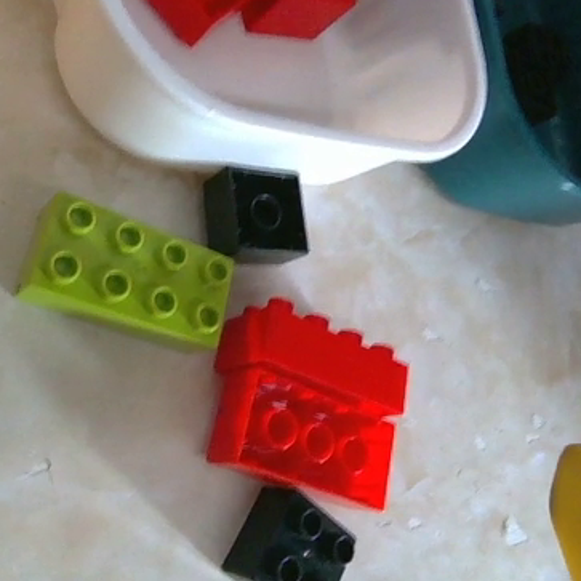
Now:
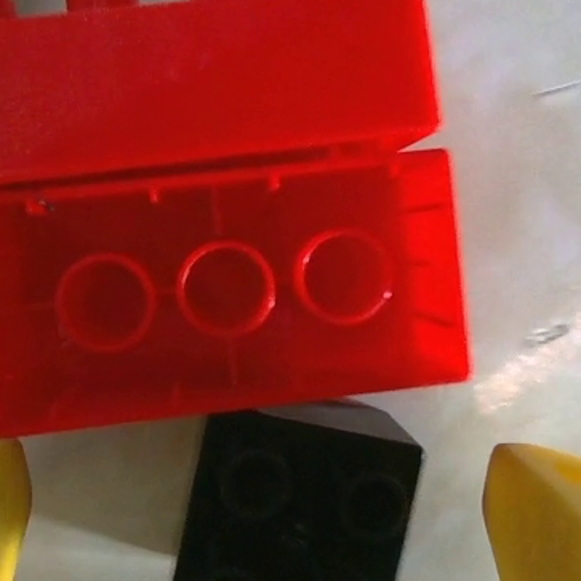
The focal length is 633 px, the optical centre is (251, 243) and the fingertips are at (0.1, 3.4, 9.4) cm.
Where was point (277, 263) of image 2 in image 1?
[336, 439]
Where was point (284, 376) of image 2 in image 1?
[326, 485]
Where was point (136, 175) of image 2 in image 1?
[308, 385]
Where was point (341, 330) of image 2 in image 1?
[346, 475]
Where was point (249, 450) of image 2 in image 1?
[310, 508]
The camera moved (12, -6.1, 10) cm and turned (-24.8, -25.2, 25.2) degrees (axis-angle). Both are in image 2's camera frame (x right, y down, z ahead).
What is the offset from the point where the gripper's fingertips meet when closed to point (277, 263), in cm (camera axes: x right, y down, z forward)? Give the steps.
Same point in image 1: (336, 439)
Lens distortion: small
Corrected for the turn = (336, 439) rotated by (24.8, 25.2, -25.2) degrees = (677, 39)
Parallax in x = 677 - 277 = 400 px
Pixels from centre = 677 - 251 = 426 px
Depth = (focal length * move right - pixels from centre * move ahead) / parallax = (633 * 12 - 426 * 10) / 400 = (7596 - 4260) / 400 = 3336 / 400 = 8.3 cm
Right of the camera = (x - centre x) * depth / focal length = (277 - 251) * 8.3 / 633 = 0.3 cm
Down from the camera = (y - centre y) * depth / focal length = (263 - 243) * 8.3 / 633 = 0.3 cm
From the fingertips = (right, down, depth) - fingertips = (0.3, 0.3, 8.3) - (0.1, 3.4, 9.4) = (0.2, -3.1, -1.1) cm
Would closing now pinch that exact spot? no
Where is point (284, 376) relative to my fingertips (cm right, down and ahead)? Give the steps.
Same point in image 1: (326, 485)
Lens distortion: small
Corrected for the turn = (326, 485) rotated by (24.8, 25.2, -25.2) degrees = (679, 92)
Parallax in x = 679 - 284 = 395 px
Pixels from centre = 679 - 251 = 428 px
Depth = (focal length * move right - pixels from centre * move ahead) / parallax = (633 * 12 - 428 * 10) / 395 = (7596 - 4280) / 395 = 3316 / 395 = 8.4 cm
Right of the camera = (x - centre x) * depth / focal length = (284 - 251) * 8.4 / 633 = 0.4 cm
Down from the camera = (y - centre y) * depth / focal length = (376 - 243) * 8.4 / 633 = 1.8 cm
From the fingertips = (right, down, depth) - fingertips = (0.4, 1.8, 8.4) - (0.1, 3.4, 9.4) = (0.3, -1.6, -1.0) cm
Would closing now pinch that exact spot? no
